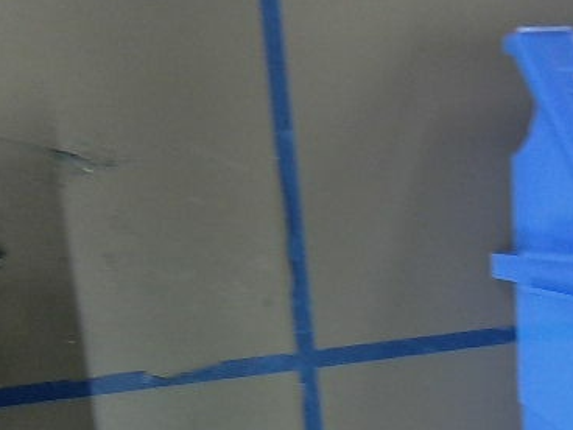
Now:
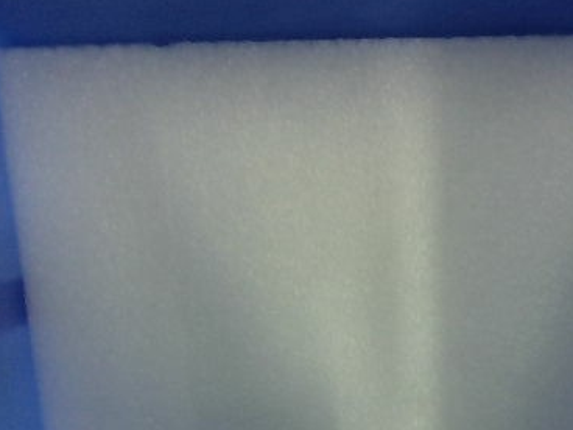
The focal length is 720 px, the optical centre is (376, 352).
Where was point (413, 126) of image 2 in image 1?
out of view
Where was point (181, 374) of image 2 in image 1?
out of view
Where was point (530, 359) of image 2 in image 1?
out of view
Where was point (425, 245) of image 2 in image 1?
out of view
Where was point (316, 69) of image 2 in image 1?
out of view
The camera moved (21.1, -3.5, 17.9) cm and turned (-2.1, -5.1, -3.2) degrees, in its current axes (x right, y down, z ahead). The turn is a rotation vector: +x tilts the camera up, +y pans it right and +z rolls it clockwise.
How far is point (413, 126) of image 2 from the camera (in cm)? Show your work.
In image 1: out of view, so can't triangulate
Estimated depth ≈ 19.2 cm
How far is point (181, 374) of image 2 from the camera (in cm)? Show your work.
In image 1: out of view, so can't triangulate
Estimated depth ≈ 20.2 cm
